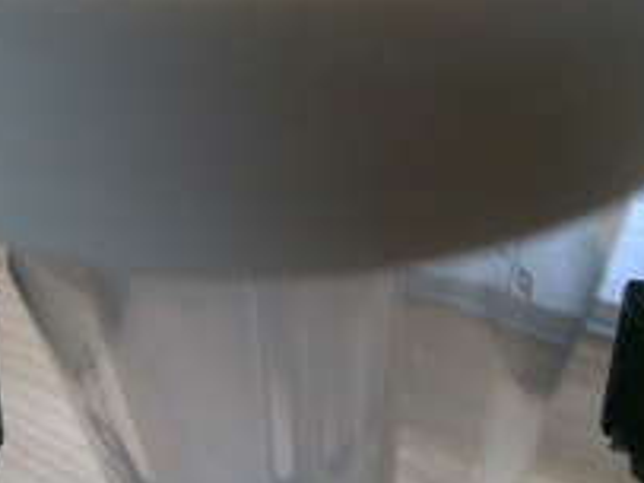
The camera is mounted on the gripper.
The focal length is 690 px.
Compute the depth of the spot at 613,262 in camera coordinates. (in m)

0.247 m.

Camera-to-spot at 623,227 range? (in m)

0.259 m.

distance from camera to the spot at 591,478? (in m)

0.193 m.

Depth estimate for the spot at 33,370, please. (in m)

0.219 m.

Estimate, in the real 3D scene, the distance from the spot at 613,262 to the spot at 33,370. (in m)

0.200 m.

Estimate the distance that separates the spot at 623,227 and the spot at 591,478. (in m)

0.101 m.

